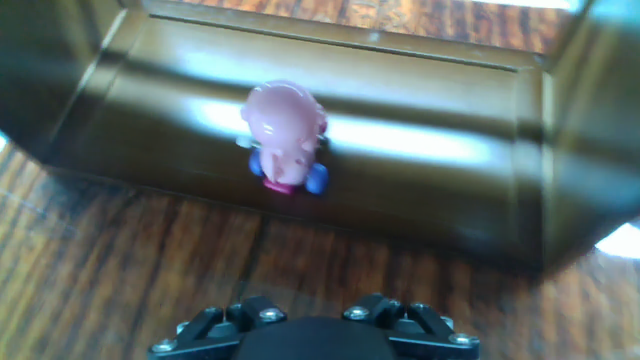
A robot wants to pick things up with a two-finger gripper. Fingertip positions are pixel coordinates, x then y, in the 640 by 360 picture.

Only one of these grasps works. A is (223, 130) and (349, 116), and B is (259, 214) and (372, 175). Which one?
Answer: A

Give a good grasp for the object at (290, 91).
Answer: [[235, 148], [341, 108]]

